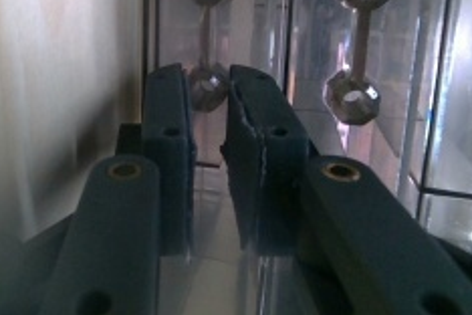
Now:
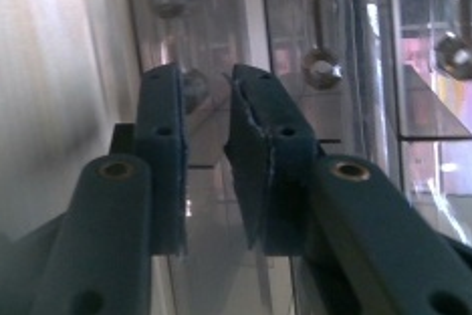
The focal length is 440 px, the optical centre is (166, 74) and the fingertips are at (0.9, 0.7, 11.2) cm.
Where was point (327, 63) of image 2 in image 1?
[365, 93]
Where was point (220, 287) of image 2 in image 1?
out of view
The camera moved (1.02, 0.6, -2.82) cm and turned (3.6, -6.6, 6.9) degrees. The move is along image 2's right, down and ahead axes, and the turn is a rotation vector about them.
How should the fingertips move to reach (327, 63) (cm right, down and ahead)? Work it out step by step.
Same point in image 1: (365, 93)
Lens distortion: small
Corrected for the turn = (365, 93) rotated by (-3.6, 6.6, -6.9) degrees = (433, 94)
Disparity in x = 433 - 327 = 106 px
Pixels from centre = 433 - 166 = 267 px
Depth = (focal length × move right - pixels from centre × move ahead) / disparity = (440 × 1.02 - 267 × (-2.82)) / 106 = (448.8 - (-752.94)) / 106 = 1201.74 / 106 = 11.3 cm
Right of the camera = (x - centre x) × depth / focal length = (327 - 166) × 11.3 / 440 = 4.1 cm
Down from the camera = (y - centre y) × depth / focal length = (63 - 74) × 11.3 / 440 = -0.3 cm
From the fingertips = (right, down, depth) - fingertips = (4.1, -0.3, 11.3) - (0.9, 0.7, 11.2) = (3.2, -1.0, 0.1) cm
Is that point where the fingertips would close? maybe
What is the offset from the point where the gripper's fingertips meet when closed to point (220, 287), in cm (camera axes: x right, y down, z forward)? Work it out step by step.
Same point in image 1: out of view, so can't triangulate
Depth ≈ 14.1 cm
Right of the camera = (x - centre x) × depth / focal length = (220 - 166) × 14.1 / 440 = 1.7 cm
Down from the camera = (y - centre y) × depth / focal length = (287 - 74) × 14.1 / 440 = 6.8 cm
From the fingertips = (right, down, depth) - fingertips = (1.7, 6.8, 14.1) - (0.9, 0.7, 11.2) = (0.8, 6.1, 2.9) cm
Is that point where the fingertips would close? no
